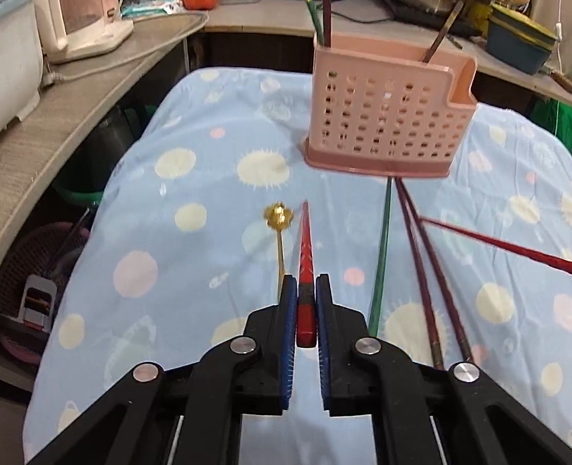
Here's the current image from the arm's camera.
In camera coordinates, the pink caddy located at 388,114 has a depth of 296 millimetres.
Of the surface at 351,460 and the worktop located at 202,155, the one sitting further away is the worktop located at 202,155.
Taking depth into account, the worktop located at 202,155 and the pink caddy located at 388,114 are 221 millimetres apart.
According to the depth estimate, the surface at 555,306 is 248 millimetres from the camera.
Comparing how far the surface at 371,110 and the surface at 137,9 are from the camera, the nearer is the surface at 371,110.
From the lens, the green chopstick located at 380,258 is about 292 millimetres away.
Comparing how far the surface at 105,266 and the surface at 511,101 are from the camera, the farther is the surface at 511,101.
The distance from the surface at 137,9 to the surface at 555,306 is 1012 millimetres.
